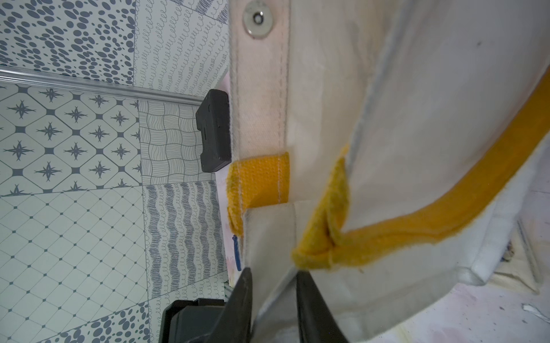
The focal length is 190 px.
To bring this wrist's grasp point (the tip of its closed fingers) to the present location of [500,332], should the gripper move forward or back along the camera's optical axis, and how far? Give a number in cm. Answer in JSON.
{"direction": "forward", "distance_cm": 9.9}

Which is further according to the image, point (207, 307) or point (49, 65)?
point (49, 65)

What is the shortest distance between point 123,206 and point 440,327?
31.77 inches

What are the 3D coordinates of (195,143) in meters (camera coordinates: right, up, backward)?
(-0.329, 0.098, -0.824)

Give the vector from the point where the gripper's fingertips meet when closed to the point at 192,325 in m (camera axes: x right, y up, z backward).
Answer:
(-0.055, -0.049, -0.035)

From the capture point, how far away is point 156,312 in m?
0.63

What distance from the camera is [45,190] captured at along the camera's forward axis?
0.54 m

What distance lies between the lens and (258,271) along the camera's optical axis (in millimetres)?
86

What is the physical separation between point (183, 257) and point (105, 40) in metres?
0.67

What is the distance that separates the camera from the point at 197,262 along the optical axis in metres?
0.73

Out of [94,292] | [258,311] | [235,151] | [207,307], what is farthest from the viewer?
[94,292]

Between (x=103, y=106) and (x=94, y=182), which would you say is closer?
(x=94, y=182)

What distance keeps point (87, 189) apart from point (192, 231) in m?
0.35

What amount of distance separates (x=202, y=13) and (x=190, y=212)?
61.0 centimetres

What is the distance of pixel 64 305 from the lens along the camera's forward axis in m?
0.52

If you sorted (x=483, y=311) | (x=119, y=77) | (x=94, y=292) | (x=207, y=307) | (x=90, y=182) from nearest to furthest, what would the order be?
(x=207, y=307) → (x=483, y=311) → (x=94, y=292) → (x=90, y=182) → (x=119, y=77)

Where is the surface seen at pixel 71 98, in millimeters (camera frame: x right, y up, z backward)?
(-650, 208, -620)

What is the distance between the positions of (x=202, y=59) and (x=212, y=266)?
0.71 meters

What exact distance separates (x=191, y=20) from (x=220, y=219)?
645 millimetres

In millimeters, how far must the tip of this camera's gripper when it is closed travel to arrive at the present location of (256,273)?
14

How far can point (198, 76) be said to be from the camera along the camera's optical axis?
71.9 centimetres

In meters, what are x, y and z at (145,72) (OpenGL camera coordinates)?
(-0.431, 0.302, -0.654)

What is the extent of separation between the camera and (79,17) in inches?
17.86

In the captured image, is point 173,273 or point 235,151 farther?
point 173,273

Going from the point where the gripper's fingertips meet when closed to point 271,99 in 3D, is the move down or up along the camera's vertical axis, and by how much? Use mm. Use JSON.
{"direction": "up", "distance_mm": 86}

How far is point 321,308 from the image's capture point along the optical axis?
0.07 metres

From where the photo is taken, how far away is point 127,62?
0.60 metres
